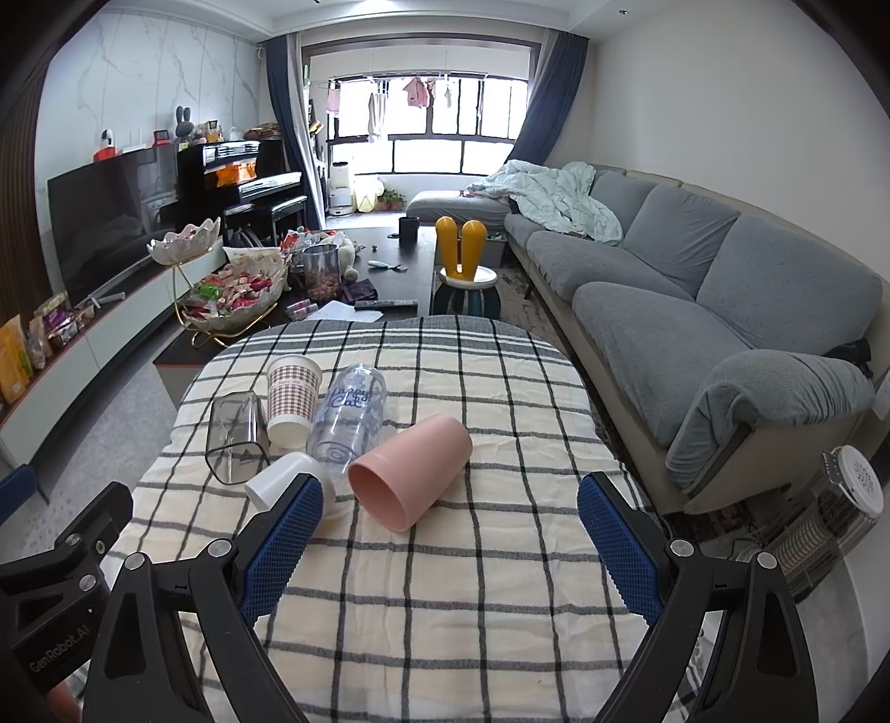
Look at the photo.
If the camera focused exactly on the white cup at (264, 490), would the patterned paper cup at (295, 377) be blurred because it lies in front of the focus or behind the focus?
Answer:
Behind the focus
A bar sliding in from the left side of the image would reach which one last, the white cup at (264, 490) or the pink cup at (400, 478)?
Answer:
The pink cup
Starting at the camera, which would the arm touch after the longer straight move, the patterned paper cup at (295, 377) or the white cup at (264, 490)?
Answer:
The patterned paper cup
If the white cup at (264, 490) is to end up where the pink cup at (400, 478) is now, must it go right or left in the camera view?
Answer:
Right
